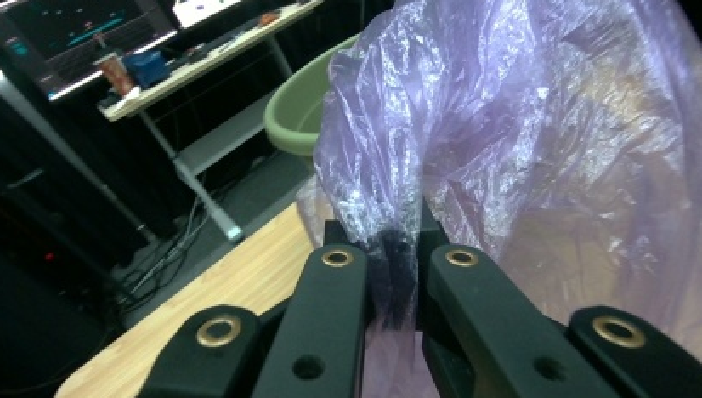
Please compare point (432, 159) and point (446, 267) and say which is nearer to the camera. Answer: point (446, 267)
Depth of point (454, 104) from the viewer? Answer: about 12.2 centimetres
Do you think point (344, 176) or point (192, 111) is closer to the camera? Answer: point (344, 176)
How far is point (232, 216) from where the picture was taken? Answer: about 190.6 centimetres
